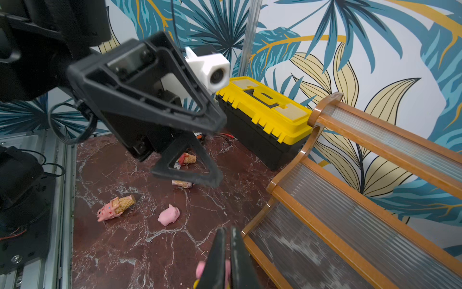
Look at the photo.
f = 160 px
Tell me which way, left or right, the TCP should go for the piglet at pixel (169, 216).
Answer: Left.
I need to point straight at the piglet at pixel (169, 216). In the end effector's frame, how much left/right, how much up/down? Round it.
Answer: Left by 13 centimeters and down by 22 centimeters.
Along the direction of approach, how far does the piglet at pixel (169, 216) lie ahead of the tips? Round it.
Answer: Roughly 20 centimeters.
